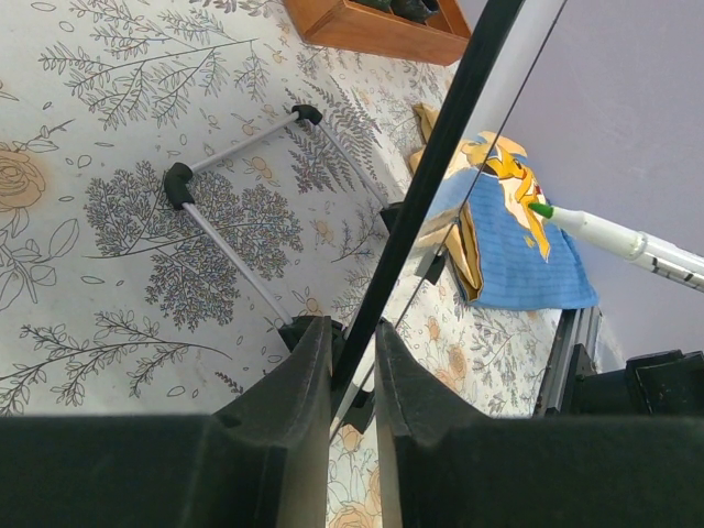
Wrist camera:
Question: Work out how far the thin metal stand near (238, 262) is from the camera's viewpoint. A rough figure will do.
Answer: 236 millimetres or so.

Question: Which is closer: the surface at (197, 255), the surface at (474, 197)?
Answer: The surface at (197, 255) is closest.

Question: Who's farther from the camera here, the surface at (455, 376) or the surface at (40, 296)?
Answer: The surface at (455, 376), I'd say.

Question: is the camera less than 100 millimetres away from the surface at (141, 252)
Yes or no?
Answer: No

Question: How far off is the surface at (520, 316) from whoever took this picture? A rough figure will do.
Answer: The camera is 547 millimetres from the surface at (520, 316).

Question: Give the 3D distance separating the surface at (520, 316) and the thin metal stand near (238, 262). A rough figure will do.
Answer: Around 406 millimetres.

